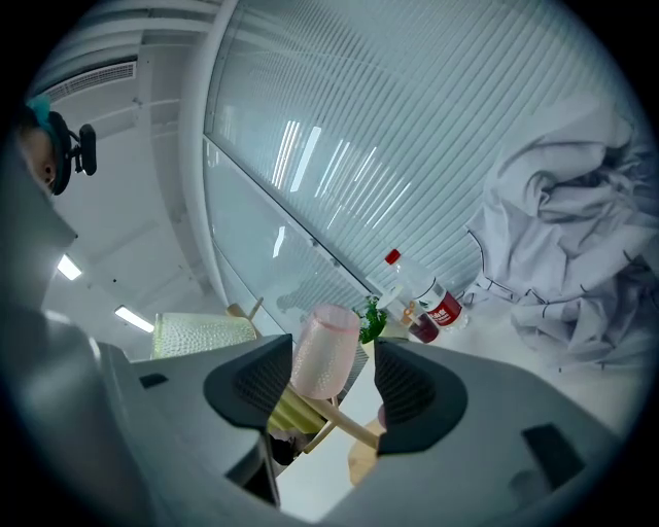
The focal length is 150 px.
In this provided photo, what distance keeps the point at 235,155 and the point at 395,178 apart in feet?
2.630

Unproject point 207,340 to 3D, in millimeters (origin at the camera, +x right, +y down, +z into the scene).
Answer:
(-124, 82, 121)

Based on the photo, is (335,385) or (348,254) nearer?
(335,385)

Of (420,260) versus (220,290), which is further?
(220,290)

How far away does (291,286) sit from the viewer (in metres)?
0.829

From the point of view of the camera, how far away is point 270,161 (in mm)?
530

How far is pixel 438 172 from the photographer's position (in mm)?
273

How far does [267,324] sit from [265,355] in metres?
1.799

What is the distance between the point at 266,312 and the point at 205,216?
1147 mm

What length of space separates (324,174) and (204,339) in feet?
1.551

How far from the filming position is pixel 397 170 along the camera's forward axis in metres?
0.322

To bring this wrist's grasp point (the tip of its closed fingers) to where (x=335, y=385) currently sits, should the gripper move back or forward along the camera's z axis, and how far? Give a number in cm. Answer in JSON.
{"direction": "forward", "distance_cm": 4.5}

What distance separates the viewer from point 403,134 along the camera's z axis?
0.274m

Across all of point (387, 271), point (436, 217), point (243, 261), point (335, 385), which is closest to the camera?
point (335, 385)

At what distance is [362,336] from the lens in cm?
43.7

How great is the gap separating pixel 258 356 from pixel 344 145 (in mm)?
466

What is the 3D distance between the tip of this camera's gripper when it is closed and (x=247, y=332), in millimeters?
101

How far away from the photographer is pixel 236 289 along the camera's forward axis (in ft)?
5.901

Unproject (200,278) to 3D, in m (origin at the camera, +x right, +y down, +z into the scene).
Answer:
(-3.112, 0.462, 3.059)

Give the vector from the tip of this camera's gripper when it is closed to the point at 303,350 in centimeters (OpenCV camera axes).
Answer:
(-2.4, 5.1, 5.3)

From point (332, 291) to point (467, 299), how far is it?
477mm

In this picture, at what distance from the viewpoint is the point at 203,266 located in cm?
294.5

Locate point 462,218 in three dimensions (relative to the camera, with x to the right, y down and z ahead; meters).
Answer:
(0.297, -0.091, 0.282)

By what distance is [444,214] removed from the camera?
0.305m

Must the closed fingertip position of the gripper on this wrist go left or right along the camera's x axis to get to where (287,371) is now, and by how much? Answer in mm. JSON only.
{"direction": "left", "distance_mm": 21}

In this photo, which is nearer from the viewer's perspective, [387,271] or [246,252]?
[387,271]

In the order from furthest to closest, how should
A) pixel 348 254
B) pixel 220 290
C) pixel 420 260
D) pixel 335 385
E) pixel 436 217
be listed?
pixel 220 290
pixel 348 254
pixel 420 260
pixel 436 217
pixel 335 385
